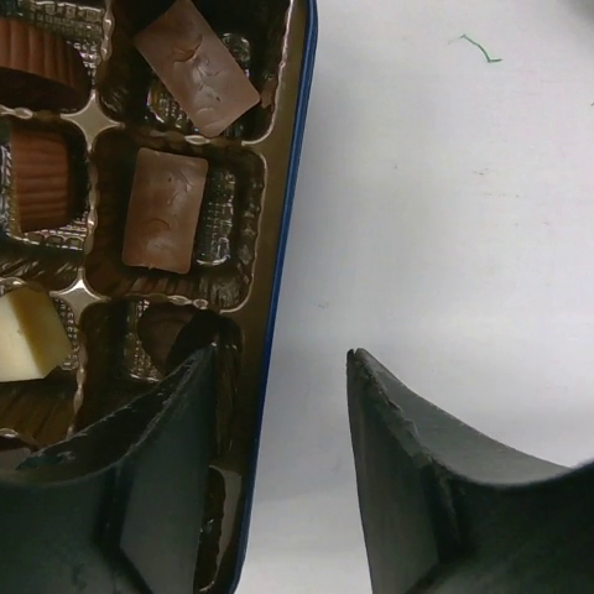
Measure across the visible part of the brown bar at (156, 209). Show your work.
True span ≈ 2.0 cm
Endpoints: (129, 205), (198, 217)
Apparent span = √((198 - 129)² + (217 - 205)²) = 70 px
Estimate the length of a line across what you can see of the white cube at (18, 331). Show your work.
True span ≈ 2.6 cm
Endpoints: (1, 296), (42, 378)
Apparent span = √((42 - 1)² + (378 - 296)²) = 92 px
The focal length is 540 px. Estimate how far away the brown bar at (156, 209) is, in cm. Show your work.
Depth = focal length · true span / apparent span = 540 · 2.0 / 70 = 15.4 cm
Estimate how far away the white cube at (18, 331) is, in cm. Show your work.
Depth = focal length · true span / apparent span = 540 · 2.6 / 92 = 15.3 cm
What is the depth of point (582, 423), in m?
0.23
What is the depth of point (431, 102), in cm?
18.8
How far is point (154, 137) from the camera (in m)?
0.14
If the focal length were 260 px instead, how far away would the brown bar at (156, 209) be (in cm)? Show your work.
Depth = focal length · true span / apparent span = 260 · 2.0 / 70 = 7.4 cm
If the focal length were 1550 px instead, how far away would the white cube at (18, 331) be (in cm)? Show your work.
Depth = focal length · true span / apparent span = 1550 · 2.6 / 92 = 43.8 cm
